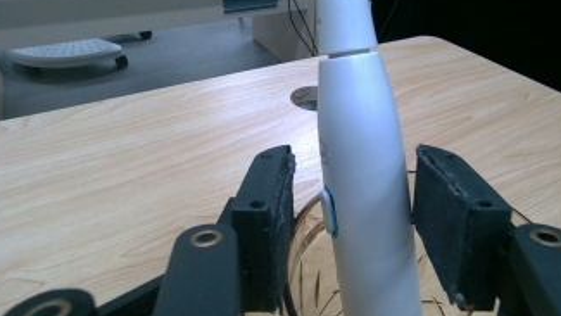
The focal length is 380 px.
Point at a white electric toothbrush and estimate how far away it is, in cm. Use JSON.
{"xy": [365, 195], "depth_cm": 9.0}
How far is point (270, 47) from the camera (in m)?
1.87
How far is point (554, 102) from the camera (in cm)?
38.8
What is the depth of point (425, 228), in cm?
9.2
